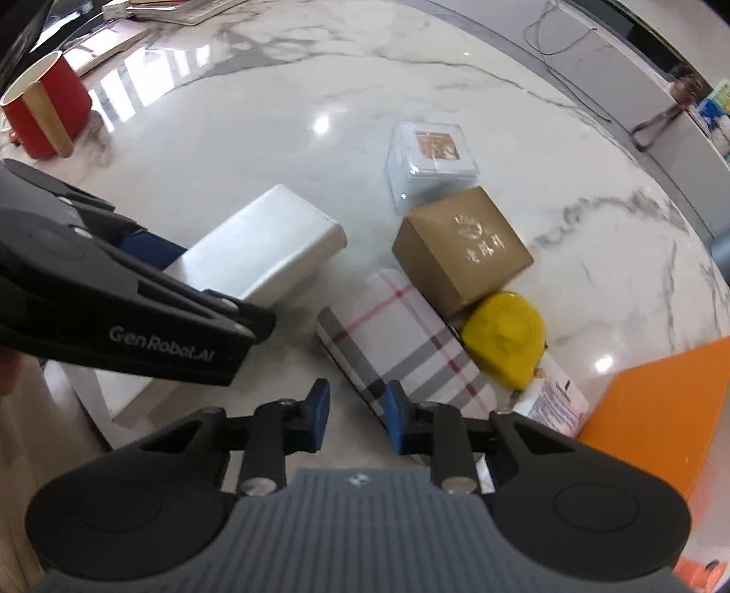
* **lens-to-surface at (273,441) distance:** 7.2 centimeters
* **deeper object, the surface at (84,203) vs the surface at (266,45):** the surface at (266,45)
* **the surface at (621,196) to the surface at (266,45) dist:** 42.1 centimeters
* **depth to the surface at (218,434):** 7.7 centimeters
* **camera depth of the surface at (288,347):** 19.3 centimeters
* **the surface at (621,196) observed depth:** 27.4 centimeters
